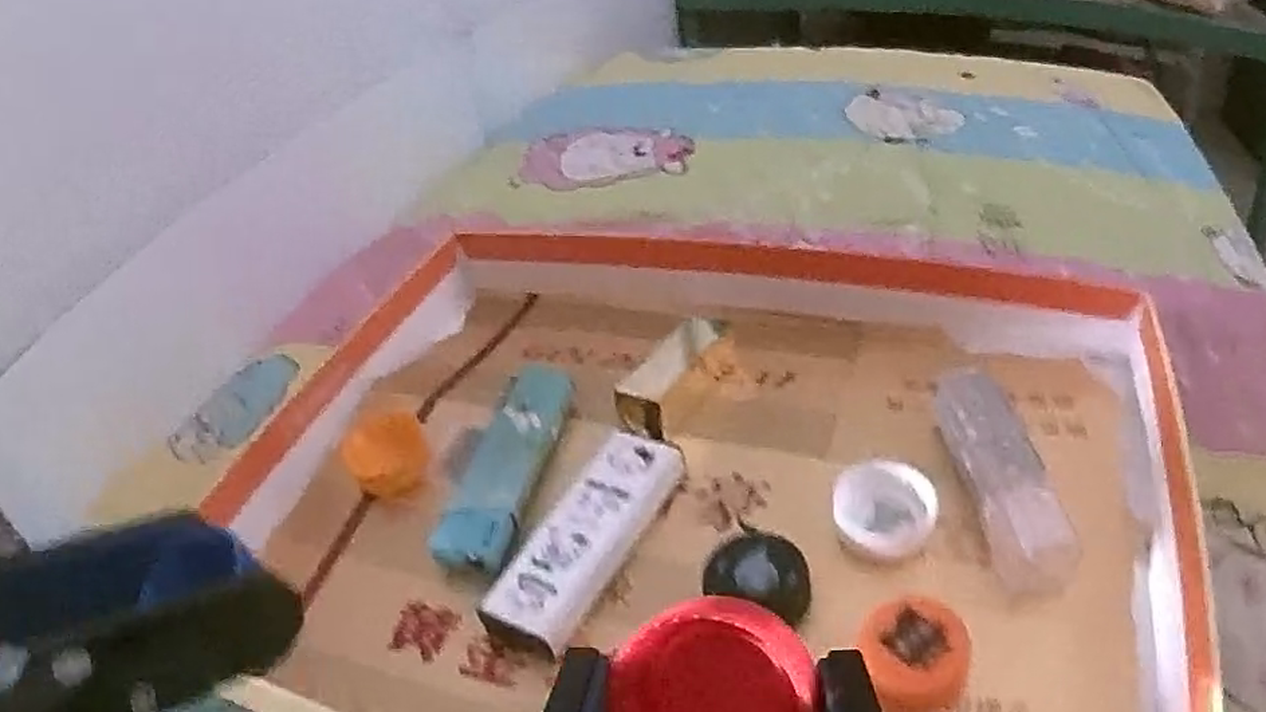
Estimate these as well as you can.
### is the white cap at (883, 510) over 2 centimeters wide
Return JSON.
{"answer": true}

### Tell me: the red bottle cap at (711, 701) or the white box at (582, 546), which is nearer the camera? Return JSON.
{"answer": "red bottle cap"}

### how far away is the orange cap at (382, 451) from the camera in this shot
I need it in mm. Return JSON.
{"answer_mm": 269}

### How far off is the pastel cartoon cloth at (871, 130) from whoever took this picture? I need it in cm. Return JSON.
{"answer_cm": 50}

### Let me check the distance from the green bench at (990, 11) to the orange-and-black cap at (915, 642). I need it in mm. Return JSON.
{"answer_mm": 909}

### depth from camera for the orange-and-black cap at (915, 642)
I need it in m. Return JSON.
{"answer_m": 0.20}

